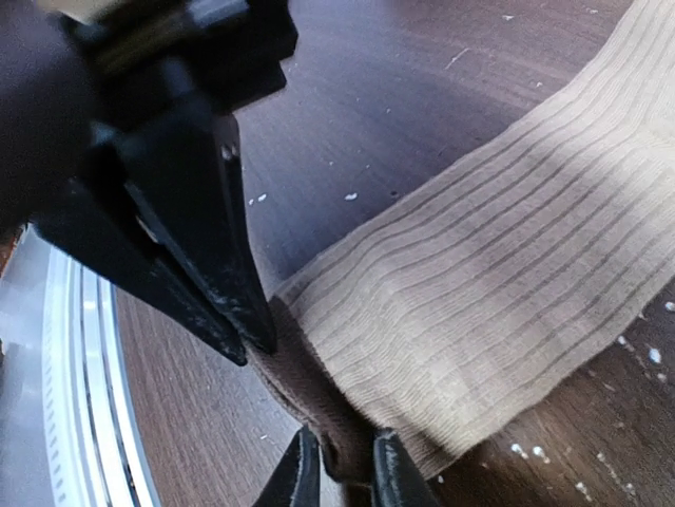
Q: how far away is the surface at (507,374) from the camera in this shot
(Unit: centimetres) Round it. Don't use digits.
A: nine centimetres
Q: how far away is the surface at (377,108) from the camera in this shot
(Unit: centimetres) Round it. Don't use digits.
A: sixteen centimetres
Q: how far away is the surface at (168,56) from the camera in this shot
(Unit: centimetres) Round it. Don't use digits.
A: six centimetres
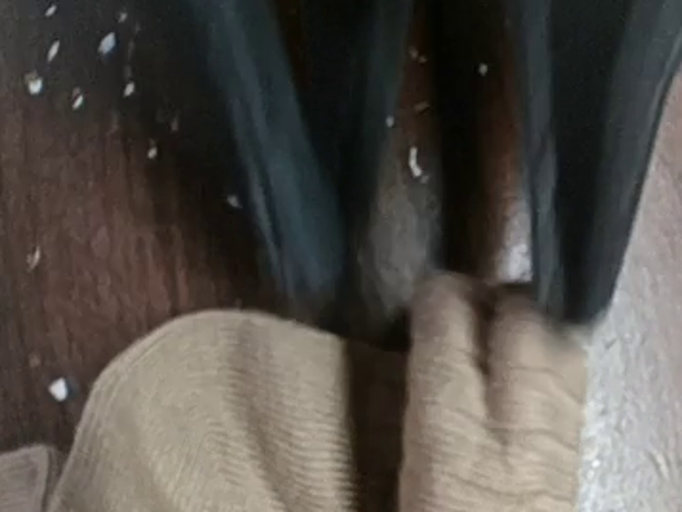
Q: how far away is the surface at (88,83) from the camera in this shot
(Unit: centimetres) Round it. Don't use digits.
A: eleven centimetres
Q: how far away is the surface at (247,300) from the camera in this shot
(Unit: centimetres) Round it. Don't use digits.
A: ten centimetres
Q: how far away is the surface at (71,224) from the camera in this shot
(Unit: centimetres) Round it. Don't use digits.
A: ten centimetres
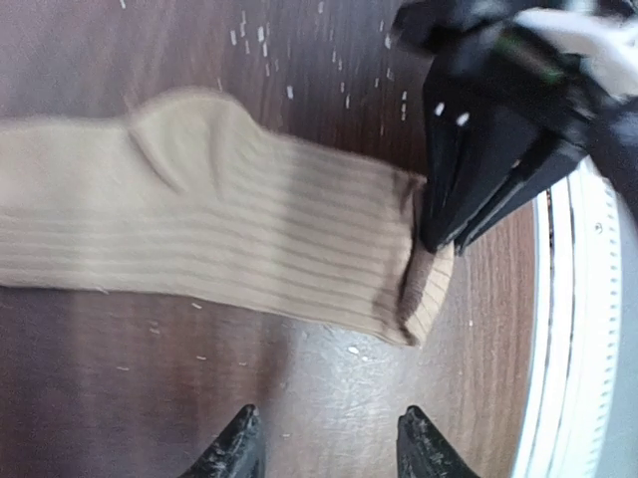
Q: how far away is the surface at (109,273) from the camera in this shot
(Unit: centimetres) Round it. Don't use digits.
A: twelve centimetres
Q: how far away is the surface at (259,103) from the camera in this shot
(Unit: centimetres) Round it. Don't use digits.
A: fifteen centimetres
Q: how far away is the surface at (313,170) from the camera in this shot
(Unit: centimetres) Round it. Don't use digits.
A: fifteen centimetres
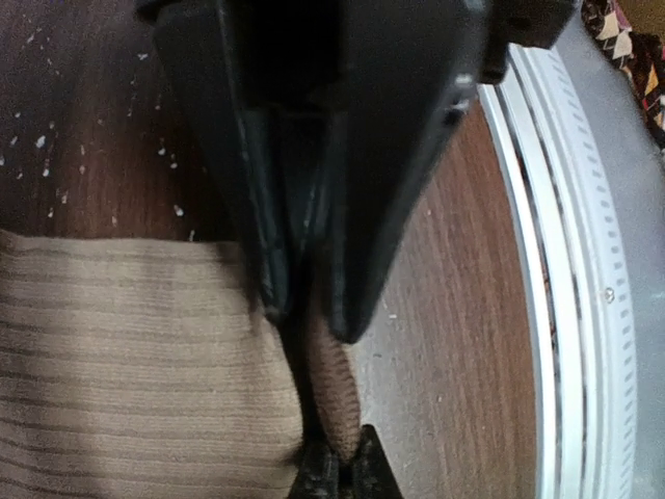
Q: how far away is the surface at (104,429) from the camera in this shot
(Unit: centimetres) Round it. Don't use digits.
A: seven centimetres
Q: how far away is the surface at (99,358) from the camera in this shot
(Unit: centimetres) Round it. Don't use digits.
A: eight centimetres
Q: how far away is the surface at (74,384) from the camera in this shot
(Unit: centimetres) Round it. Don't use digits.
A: seven centimetres
